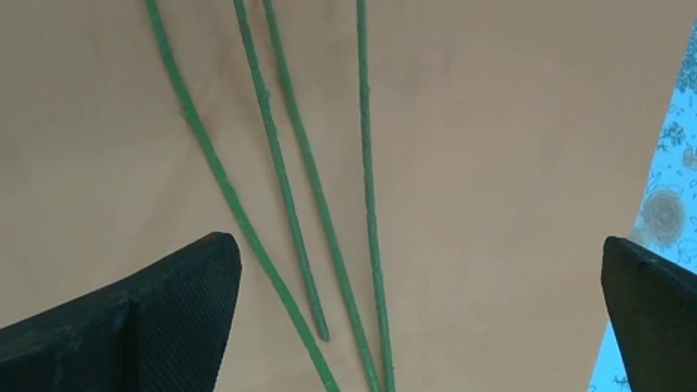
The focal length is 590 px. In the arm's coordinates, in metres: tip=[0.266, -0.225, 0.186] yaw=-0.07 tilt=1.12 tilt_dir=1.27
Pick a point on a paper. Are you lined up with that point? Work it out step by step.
Paper: at (539, 112)
Where the gripper would land if lowered vertically: (279, 267)
Error right in the picture ≈ 0.163 m
Error up in the picture ≈ 0.103 m
Picture right, in the arm's axes = (cos(yaw), sin(yaw)) = (cos(-0.07), sin(-0.07)) = (0.998, -0.070)
Picture up, in the arm's axes = (-sin(yaw), cos(yaw)) = (0.070, 0.998)
Move = error right × picture right + error up × picture up = 0.163 × (0.998, -0.070) + 0.103 × (0.070, 0.998) = (0.170, 0.091) m
New position = tip + move = (0.266, -0.225) + (0.170, 0.091) = (0.436, -0.134) m
Distance to move = √(0.170² + 0.091²) = 0.193 m
Lined up (within 0.02 m)? 0.193 ≥ 0.02, so no
